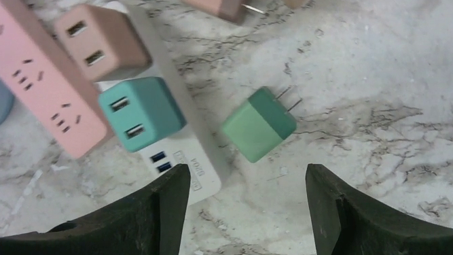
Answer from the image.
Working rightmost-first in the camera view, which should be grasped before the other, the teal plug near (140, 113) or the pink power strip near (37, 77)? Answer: The teal plug.
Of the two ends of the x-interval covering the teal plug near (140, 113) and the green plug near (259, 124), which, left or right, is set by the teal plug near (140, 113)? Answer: Left.
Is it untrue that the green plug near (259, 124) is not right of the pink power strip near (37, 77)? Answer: Yes.
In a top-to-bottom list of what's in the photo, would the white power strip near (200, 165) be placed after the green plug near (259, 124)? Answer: Yes.
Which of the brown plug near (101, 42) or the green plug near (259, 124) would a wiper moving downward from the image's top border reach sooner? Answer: The brown plug.
